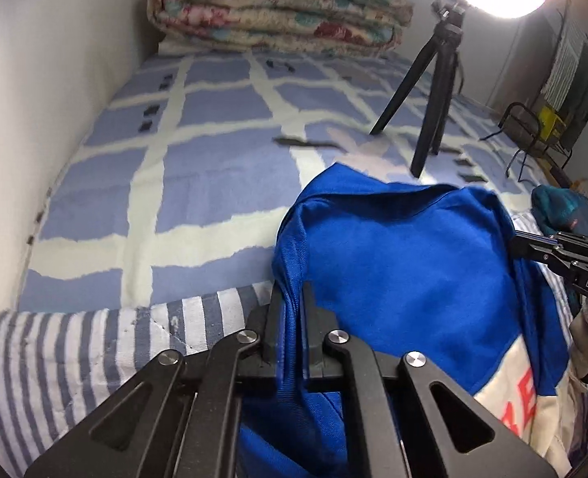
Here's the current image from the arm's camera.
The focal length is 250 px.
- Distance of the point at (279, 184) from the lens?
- It's roughly 21.4 cm from the lens.
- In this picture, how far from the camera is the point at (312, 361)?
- Approximately 7.1 cm.
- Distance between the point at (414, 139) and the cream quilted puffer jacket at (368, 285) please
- The camera can't see the cream quilted puffer jacket from here.
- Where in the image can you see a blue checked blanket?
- (207, 162)
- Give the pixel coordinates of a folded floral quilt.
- (282, 11)
